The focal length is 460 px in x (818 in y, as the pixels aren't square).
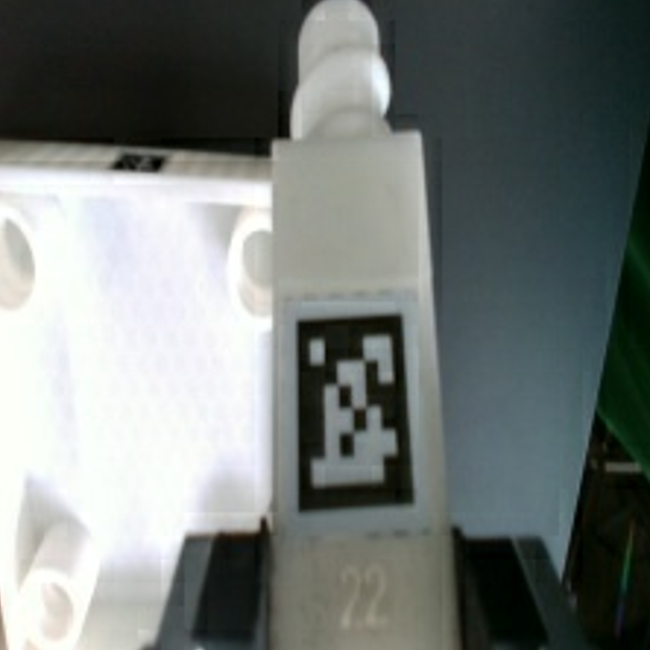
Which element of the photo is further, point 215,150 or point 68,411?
point 68,411

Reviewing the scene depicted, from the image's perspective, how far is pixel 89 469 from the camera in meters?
0.269

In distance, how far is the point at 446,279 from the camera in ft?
0.846

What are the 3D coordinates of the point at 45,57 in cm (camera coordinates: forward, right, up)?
(21.7, -13.1, 7.0)

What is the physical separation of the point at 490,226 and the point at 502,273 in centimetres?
1.8

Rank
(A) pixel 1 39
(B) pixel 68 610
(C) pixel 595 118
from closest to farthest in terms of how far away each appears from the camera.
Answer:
(A) pixel 1 39
(C) pixel 595 118
(B) pixel 68 610

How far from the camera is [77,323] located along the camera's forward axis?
246 millimetres

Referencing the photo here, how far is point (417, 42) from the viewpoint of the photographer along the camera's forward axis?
22.5 centimetres

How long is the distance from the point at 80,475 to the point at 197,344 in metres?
0.084

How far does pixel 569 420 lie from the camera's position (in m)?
0.286

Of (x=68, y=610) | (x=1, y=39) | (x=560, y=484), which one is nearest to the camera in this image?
(x=1, y=39)

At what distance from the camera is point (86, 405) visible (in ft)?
0.847

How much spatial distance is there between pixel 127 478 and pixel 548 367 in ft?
0.825

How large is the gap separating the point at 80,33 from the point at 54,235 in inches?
2.32

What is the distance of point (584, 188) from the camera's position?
25.0 centimetres

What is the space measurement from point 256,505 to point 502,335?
15.7cm

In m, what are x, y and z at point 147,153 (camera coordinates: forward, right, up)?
(0.222, -0.085, 0.046)

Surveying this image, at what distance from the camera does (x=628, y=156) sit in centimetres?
24.7

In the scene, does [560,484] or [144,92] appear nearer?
[144,92]

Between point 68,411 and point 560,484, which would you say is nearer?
point 68,411

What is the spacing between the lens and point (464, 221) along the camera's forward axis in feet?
0.821

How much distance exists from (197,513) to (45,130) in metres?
0.143

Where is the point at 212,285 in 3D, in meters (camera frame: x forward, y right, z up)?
(0.247, -0.060, 0.012)
